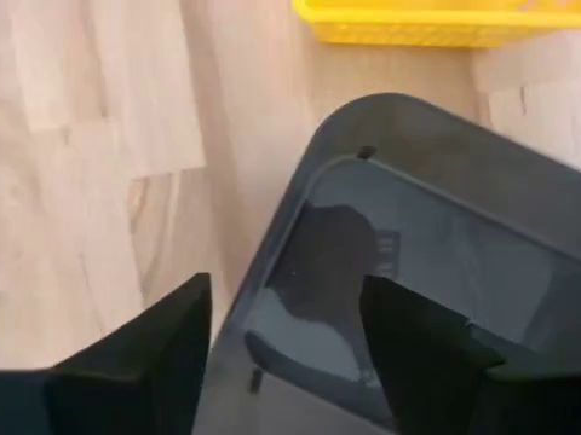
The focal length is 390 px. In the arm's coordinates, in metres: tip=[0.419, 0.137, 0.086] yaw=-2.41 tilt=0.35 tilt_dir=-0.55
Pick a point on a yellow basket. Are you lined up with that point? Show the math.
Yellow basket: pixel (443, 23)
Where the gripper would land: (293, 251)
Offset right in the picture ≈ 0.054 m
Offset up in the picture ≈ 0.089 m
Picture right, in the arm's axes = (cos(yaw), sin(yaw)) = (cos(-2.41), sin(-2.41)) = (-0.744, -0.668)
Picture up, in the arm's axes = (-sin(yaw), cos(yaw)) = (0.668, -0.744)
Move = offset right · picture right + offset up · picture up = 0.054 · (-0.744, -0.668) + 0.089 · (0.668, -0.744) = (0.019, -0.102) m
Goal = tip + move = (0.419, 0.137) + (0.019, -0.102) = (0.438, 0.035) m
Distance to move = √(0.019² + (-0.102)²) = 0.104 m
Lined up (within 0.02 m)? 0.104 ≥ 0.02, so no
